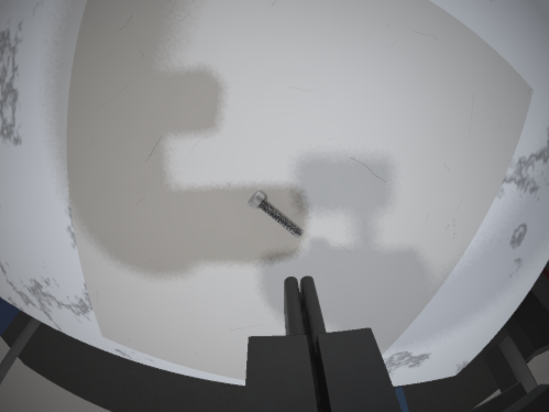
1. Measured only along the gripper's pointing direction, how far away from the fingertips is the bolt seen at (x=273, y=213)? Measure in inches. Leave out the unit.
2.9
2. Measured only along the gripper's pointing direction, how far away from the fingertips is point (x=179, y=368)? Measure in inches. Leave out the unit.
4.0
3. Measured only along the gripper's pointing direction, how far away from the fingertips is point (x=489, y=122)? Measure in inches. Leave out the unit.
2.7
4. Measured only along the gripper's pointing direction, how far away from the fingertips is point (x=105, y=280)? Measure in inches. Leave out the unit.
3.7
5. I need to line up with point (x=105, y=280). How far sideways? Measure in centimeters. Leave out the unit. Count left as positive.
17.5
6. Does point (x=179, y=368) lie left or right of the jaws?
left
